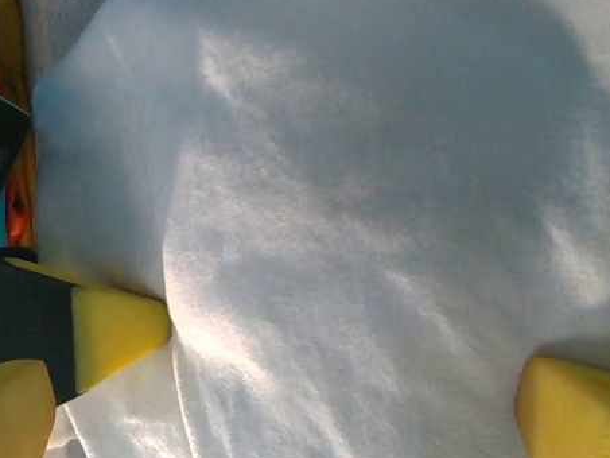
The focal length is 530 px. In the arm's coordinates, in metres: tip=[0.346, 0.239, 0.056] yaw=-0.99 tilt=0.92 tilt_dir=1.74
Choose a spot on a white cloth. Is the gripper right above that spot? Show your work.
White cloth: at (389, 99)
Where the gripper would land: (419, 329)
Error right in the image ~ -0.013 m
Error up in the image ~ 0.051 m
Image right, in the arm's axes = (cos(yaw), sin(yaw)) = (cos(-0.99), sin(-0.99)) = (0.549, -0.836)
Image up, in the arm's axes = (-sin(yaw), cos(yaw)) = (0.836, 0.549)
Move = error right * image right + error up * image up = -0.013 * (0.549, -0.836) + 0.051 * (0.836, 0.549) = (0.035, 0.039) m
New position = tip + move = (0.346, 0.239) + (0.035, 0.039) = (0.381, 0.278) m
Length of the move = sqrt(0.035**2 + 0.039**2) = 0.052 m
Lined up (within 0.02 m)? 0.052 >= 0.02, so no
